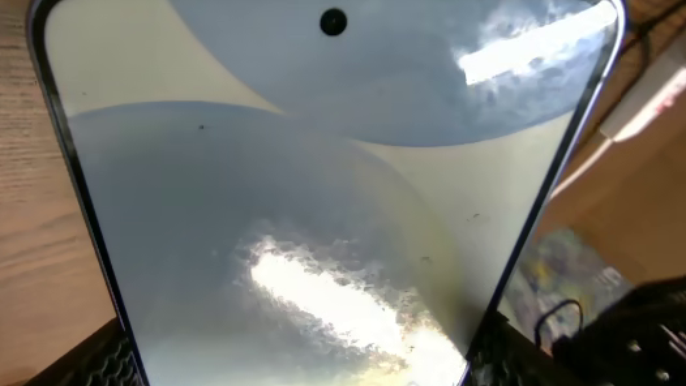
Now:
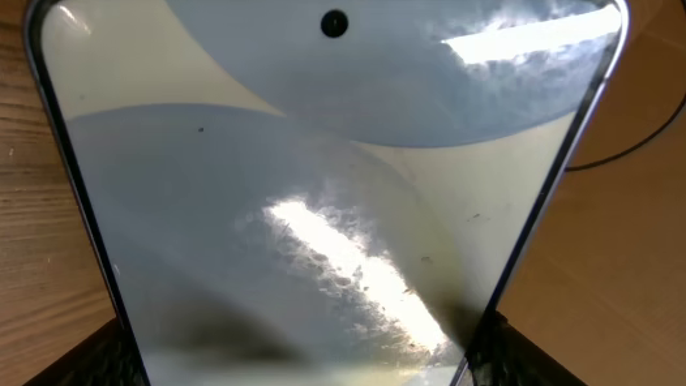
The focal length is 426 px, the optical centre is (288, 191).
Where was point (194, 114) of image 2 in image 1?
moved
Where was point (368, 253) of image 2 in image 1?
moved
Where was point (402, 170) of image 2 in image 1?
moved
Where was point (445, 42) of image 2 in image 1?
moved
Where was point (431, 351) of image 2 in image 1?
moved
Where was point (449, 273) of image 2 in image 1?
moved
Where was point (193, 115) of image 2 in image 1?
moved
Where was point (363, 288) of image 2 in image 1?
moved
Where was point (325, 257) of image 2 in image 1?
moved
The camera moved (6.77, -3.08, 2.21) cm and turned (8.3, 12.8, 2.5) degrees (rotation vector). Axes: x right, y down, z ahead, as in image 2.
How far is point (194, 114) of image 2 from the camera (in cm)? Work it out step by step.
Match in image 1: it moved, so can't triangulate
Depth by eye ≈ 6.2 cm
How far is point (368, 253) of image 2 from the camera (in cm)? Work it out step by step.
Match in image 1: it moved, so can't triangulate
Depth by eye ≈ 7.8 cm
